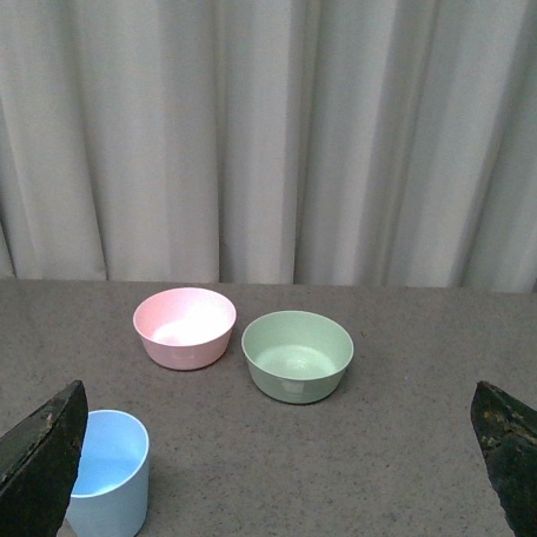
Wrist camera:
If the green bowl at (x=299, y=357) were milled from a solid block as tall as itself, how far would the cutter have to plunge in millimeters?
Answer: 41 mm.
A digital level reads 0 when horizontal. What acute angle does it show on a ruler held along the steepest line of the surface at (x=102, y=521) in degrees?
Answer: 83°.
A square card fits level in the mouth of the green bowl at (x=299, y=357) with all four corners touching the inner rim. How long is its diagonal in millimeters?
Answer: 111 mm.
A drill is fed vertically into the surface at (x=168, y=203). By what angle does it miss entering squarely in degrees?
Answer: 87°.
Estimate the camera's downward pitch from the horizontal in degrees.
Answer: 28°.
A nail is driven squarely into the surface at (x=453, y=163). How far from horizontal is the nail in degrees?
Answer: 2°.
